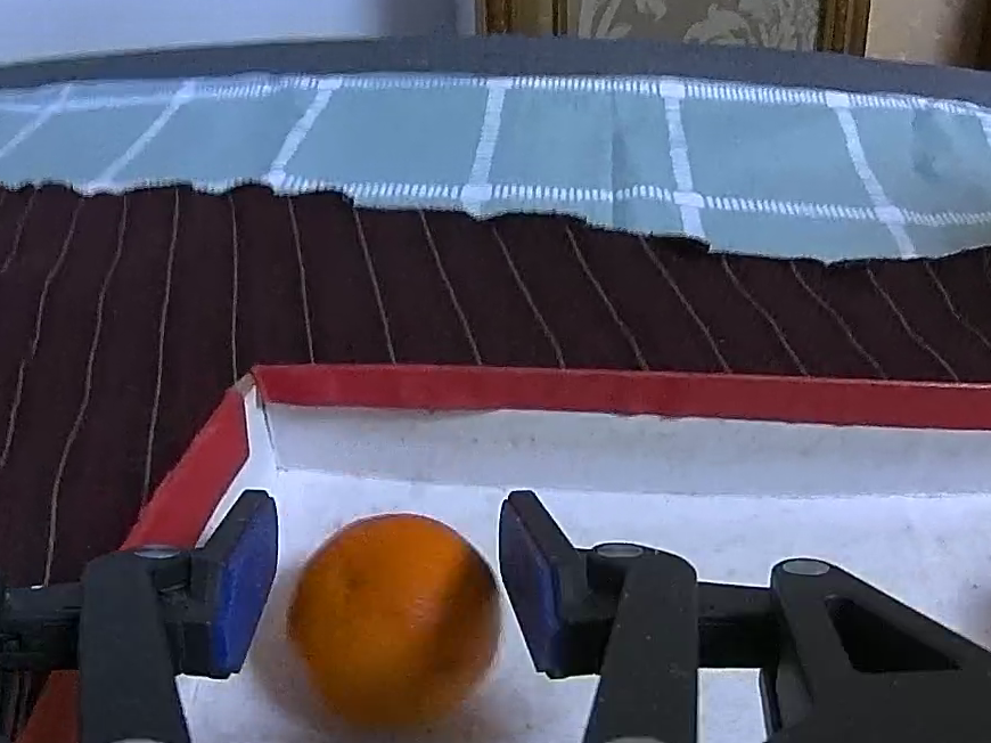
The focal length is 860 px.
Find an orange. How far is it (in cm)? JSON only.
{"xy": [394, 610], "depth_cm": 13.5}
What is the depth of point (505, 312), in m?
0.277
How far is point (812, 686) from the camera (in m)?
0.067
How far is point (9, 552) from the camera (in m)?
0.204
